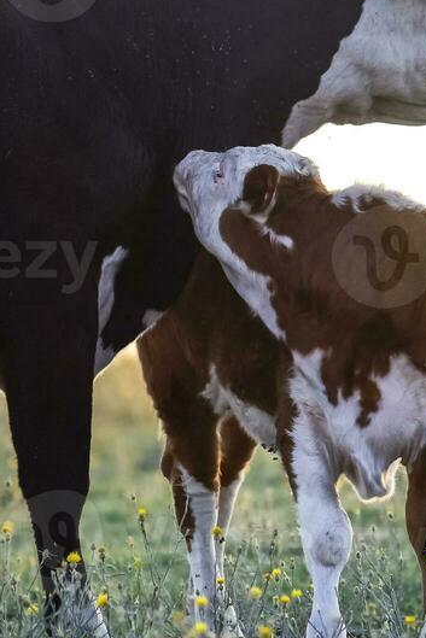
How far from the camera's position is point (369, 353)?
10213 mm

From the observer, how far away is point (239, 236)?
10997 millimetres

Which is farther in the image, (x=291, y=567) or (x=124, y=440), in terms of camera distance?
(x=124, y=440)

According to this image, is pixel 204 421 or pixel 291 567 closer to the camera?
pixel 204 421

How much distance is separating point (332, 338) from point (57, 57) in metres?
1.37

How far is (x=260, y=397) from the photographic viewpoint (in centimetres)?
1127

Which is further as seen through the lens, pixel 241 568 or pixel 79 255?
pixel 241 568

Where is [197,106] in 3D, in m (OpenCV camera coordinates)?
(-0.06, -0.82, 11.50)

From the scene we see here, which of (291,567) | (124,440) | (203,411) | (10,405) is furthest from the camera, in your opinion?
(124,440)

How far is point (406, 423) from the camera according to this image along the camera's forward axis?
10198mm

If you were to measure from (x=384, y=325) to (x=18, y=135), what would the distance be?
1394 millimetres

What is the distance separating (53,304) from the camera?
10.2 m

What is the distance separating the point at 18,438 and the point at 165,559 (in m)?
6.49

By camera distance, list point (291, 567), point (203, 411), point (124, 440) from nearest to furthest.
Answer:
1. point (203, 411)
2. point (291, 567)
3. point (124, 440)

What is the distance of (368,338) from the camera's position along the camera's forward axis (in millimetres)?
10228

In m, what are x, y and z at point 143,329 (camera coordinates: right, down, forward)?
(-0.26, 0.04, 11.35)

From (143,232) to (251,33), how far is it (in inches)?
45.8

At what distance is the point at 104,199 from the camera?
34.1ft

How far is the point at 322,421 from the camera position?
10.5 meters

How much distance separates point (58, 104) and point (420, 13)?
2.55 metres

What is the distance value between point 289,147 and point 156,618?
3075 mm

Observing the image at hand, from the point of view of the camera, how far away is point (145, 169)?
10.9 meters

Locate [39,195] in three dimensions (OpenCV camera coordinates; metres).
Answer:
(-0.58, -0.41, 10.10)
